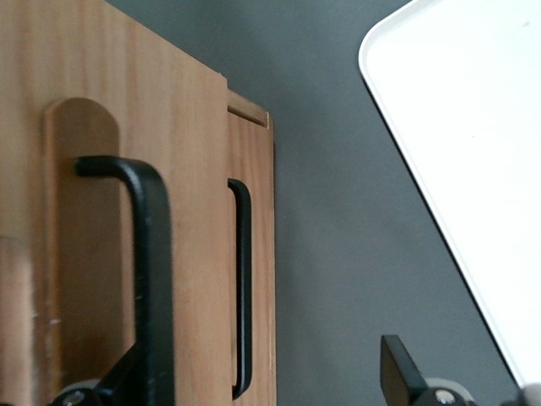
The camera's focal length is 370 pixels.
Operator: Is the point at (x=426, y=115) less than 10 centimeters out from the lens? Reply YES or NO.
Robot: NO.
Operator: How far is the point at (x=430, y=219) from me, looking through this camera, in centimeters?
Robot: 34.3
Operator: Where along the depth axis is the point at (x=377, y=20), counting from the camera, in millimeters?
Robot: 358
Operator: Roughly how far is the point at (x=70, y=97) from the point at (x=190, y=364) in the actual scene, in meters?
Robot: 0.144
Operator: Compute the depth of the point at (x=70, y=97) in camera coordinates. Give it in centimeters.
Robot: 15.7
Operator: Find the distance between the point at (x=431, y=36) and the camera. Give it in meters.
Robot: 0.338
